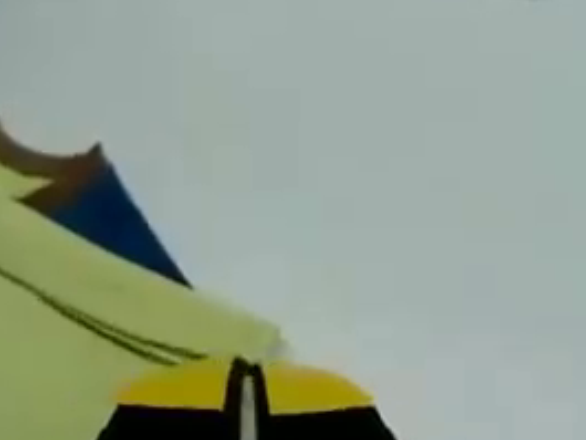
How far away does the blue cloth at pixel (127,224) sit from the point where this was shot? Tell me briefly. Depth: 181 mm.
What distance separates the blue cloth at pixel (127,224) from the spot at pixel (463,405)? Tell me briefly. Somewhere around 140 mm.
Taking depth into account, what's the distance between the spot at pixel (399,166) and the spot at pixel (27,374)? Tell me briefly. About 163 mm apart.
